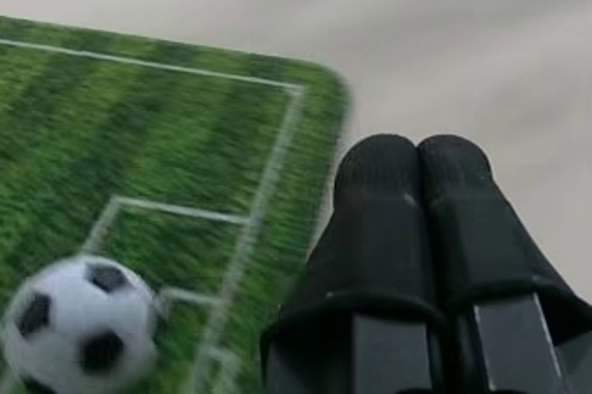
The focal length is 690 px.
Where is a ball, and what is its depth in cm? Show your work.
Position in the image: (79, 326)
Opposite edges: (19, 291), (149, 369)
Size in the image = √((149 - 19)² + (369 - 291)²) = 152 px
Real size ≈ 2.5 cm
Distance from the camera = focal length × real size / size in the image = 690 × 2.5 / 152 = 11.3 cm
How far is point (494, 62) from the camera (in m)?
0.21
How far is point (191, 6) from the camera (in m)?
0.23
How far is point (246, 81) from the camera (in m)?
0.19
